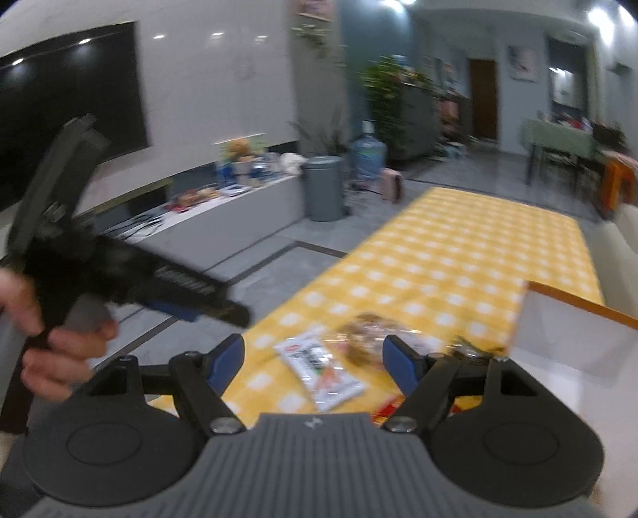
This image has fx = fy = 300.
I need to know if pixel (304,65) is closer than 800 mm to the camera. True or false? false
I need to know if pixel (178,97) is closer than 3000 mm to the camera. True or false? true
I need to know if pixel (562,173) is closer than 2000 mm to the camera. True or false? false
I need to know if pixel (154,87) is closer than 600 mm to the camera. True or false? false
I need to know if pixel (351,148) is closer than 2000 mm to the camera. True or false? false
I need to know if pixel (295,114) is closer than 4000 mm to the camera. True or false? true
